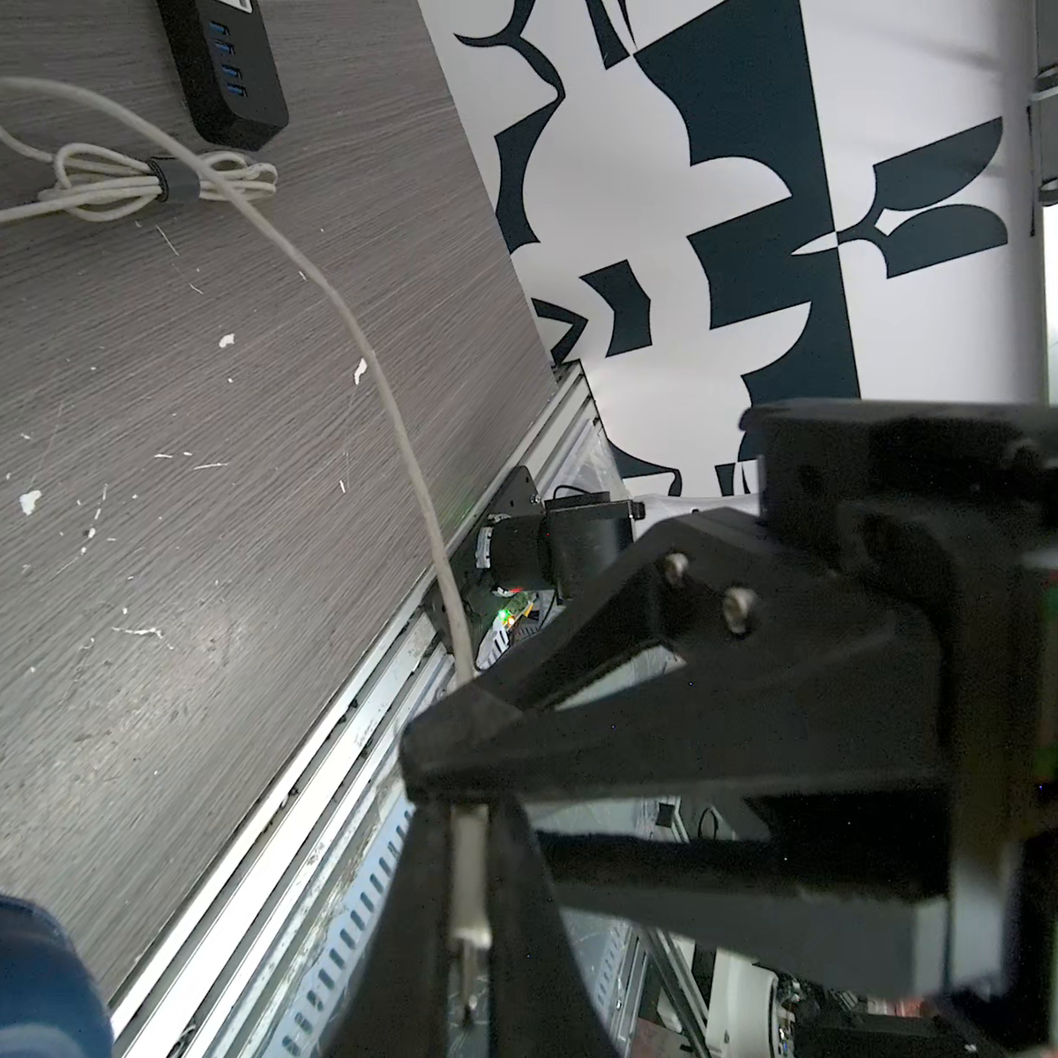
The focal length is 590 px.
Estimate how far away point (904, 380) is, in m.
0.610
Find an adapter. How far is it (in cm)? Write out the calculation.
Location: (234, 97)
Edge pixels: (180, 81), (272, 56)
Size in the image = sqrt((272 - 180)^2 + (81 - 56)^2) = 95 px
True size: about 5.7 cm
Depth = focal length * true size / size in the image = 590 * 5.7 / 95 = 35.4 cm
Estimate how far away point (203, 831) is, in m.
0.311
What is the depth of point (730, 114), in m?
0.554
